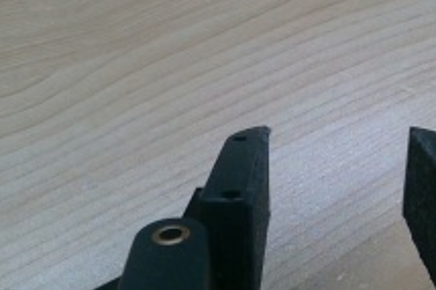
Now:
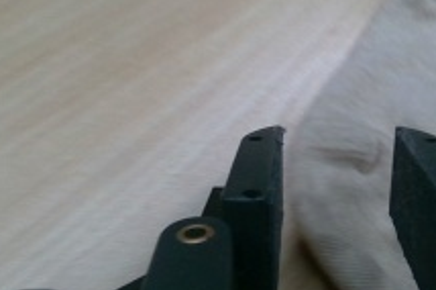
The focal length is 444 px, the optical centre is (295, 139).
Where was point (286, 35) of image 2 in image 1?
out of view
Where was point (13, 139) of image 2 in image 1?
[321, 131]
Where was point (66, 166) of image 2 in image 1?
[365, 159]
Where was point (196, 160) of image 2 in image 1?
out of view
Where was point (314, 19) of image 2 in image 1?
out of view
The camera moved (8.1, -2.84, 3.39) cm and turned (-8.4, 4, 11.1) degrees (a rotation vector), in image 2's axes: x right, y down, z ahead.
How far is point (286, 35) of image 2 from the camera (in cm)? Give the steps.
Match in image 1: out of view, so can't triangulate
Depth by eye: about 15.6 cm
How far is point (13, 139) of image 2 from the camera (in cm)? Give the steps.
Match in image 1: (321, 131)
Lens distortion: small
Corrected for the turn = (321, 131) rotated by (8.4, -4, -11.1) degrees = (282, 64)
Shift in x = 282 - 13 = 269 px
Pixels from centre = 282 - 295 = -13 px
Depth = (focal length * move right - pixels from centre * move ahead) / shift = (444 * 8.1 - (-13) * 3.39) / 269 = (3596.4 - (-44.07)) / 269 = 3640.47 / 269 = 13.5 cm
